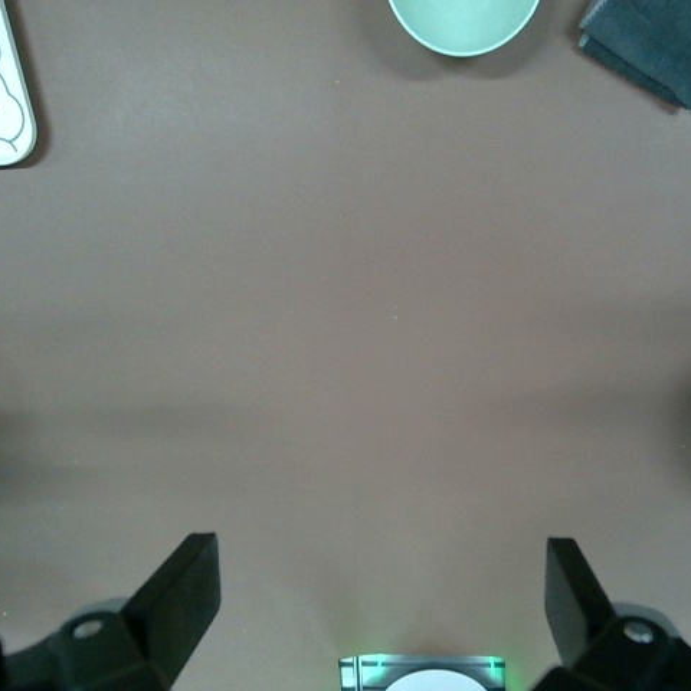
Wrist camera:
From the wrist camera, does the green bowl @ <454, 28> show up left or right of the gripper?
right
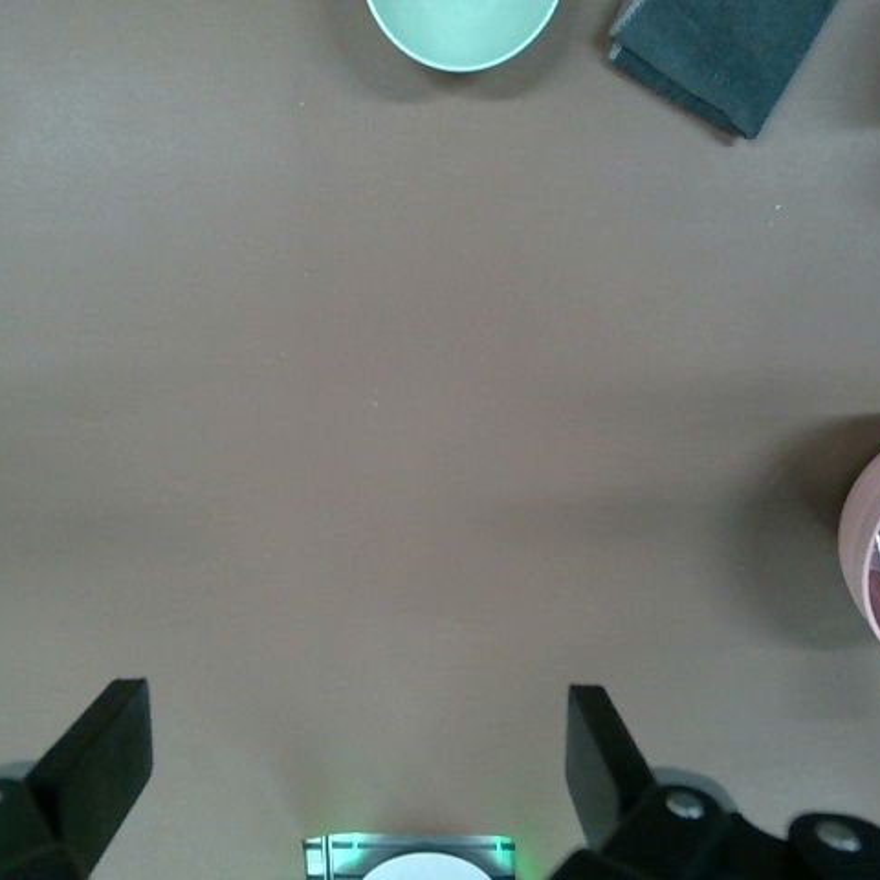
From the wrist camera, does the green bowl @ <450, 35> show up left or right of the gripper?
right
